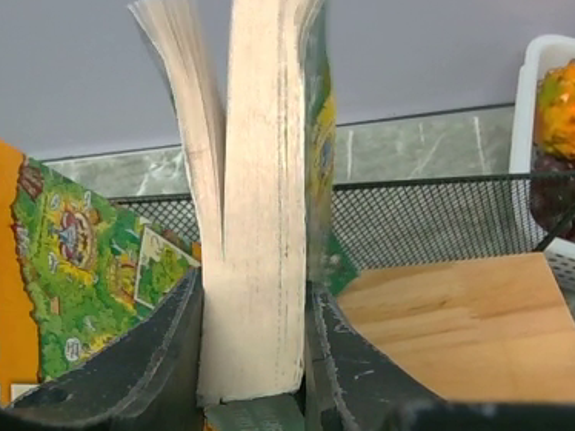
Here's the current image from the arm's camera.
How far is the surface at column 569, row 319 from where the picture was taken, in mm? around 359 millimetres
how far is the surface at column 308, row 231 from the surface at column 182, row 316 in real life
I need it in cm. around 4.1 centimetres
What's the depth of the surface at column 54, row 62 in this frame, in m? around 0.493 metres
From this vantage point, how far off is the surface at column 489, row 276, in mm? around 368 millimetres
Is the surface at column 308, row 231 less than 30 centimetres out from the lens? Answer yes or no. yes
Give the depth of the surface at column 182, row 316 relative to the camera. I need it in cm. around 11.3 centimetres
